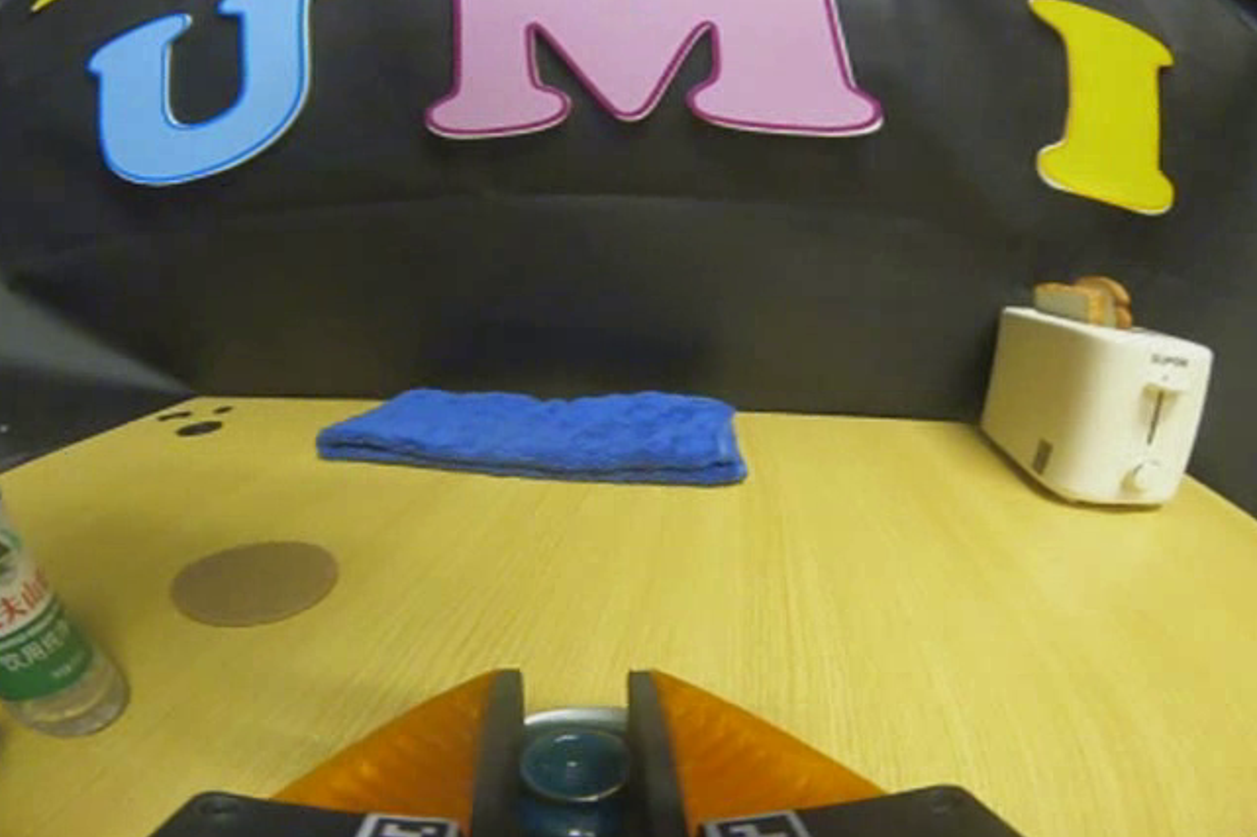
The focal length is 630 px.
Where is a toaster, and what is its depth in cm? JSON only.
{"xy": [1093, 402], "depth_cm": 34.9}
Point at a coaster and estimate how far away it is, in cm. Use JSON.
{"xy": [253, 587], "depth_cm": 33.3}
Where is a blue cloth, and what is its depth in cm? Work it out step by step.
Location: (532, 434)
Opposite edges: (320, 436), (738, 439)
Span in the image = sqrt((738 - 320)^2 + (439 - 436)^2) = 418 px
Real span ≈ 37.1 cm
Depth = focal length * real span / span in the image = 630 * 37.1 / 418 = 55.9 cm
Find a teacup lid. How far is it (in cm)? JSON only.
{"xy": [575, 763], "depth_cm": 10.9}
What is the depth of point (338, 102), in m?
0.487
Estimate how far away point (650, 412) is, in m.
0.585
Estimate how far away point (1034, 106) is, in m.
0.373
